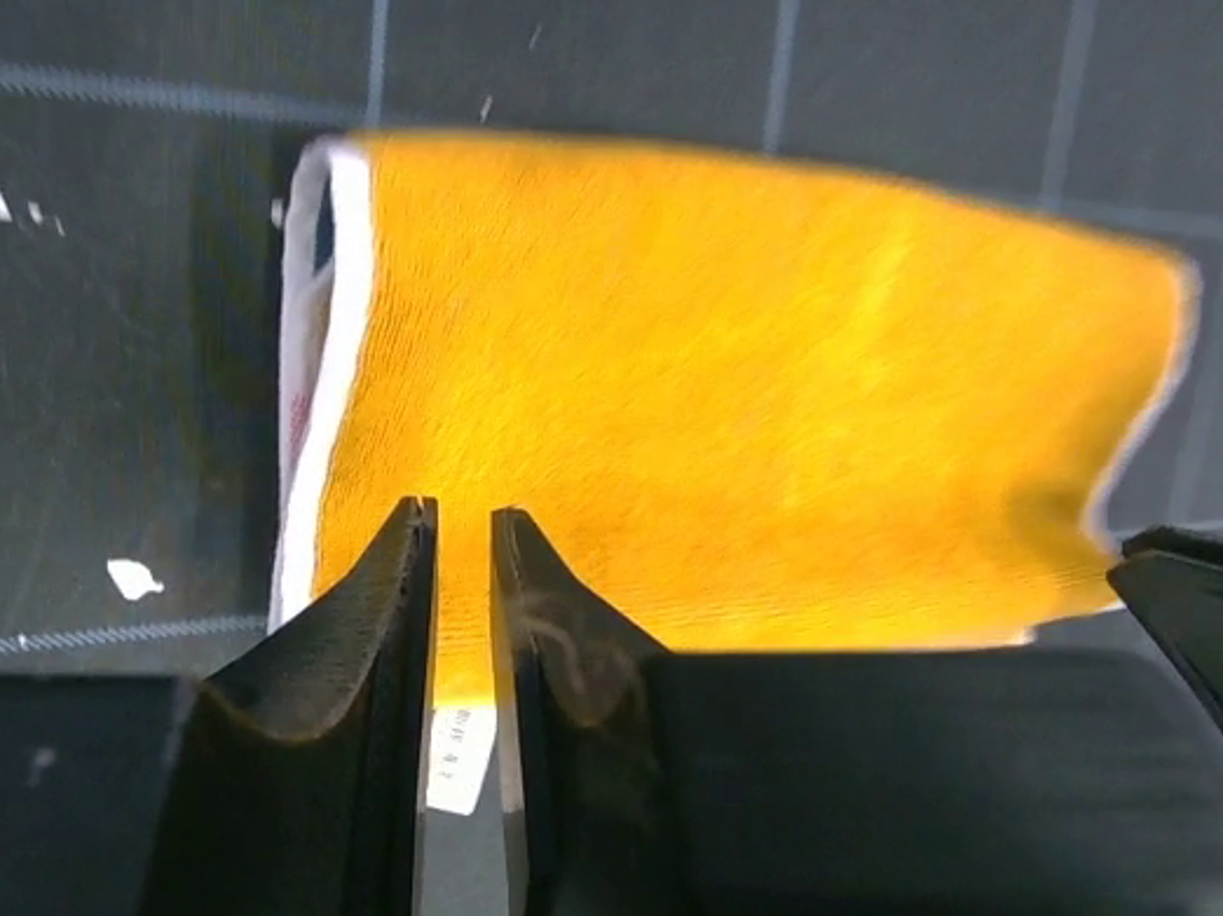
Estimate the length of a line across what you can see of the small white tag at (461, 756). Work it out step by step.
True size ≈ 2.6 cm
Endpoints: (457, 814), (465, 709)
Apparent size = √((465 − 457)² + (814 − 709)²) = 105 px
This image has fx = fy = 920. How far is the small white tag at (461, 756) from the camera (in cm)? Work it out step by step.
Depth = focal length × true size / apparent size = 920 × 2.6 / 105 = 22.8 cm
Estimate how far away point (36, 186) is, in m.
0.168
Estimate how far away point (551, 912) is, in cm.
6.9
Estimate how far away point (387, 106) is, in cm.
19.1
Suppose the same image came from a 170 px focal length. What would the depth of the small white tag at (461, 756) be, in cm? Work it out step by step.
Depth = focal length × true size / apparent size = 170 × 2.6 / 105 = 4.2 cm
